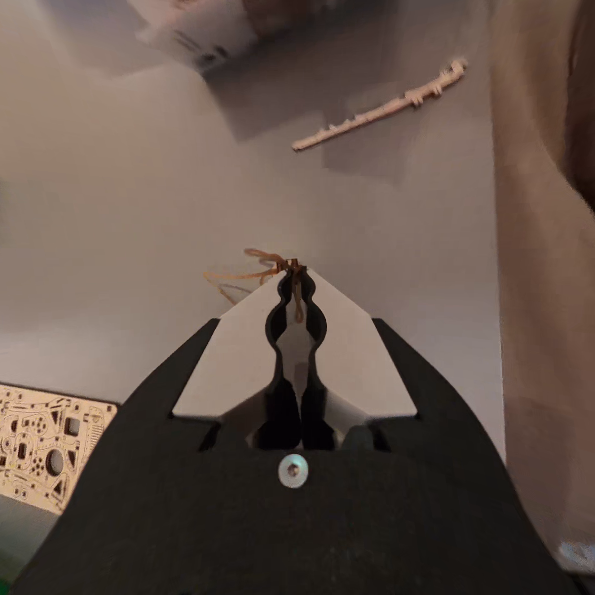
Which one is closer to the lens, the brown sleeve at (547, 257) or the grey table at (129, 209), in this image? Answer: brown sleeve
